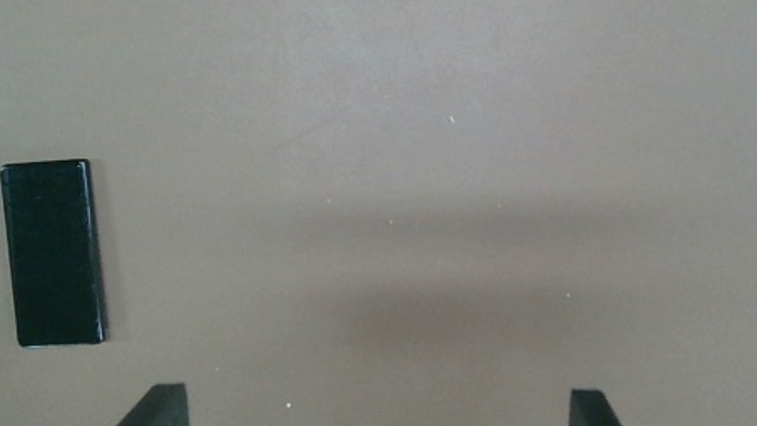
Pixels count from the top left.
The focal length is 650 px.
the black phone at x=54, y=253_width:
76 mm
physical length of the black phone at x=54, y=253:
156 mm
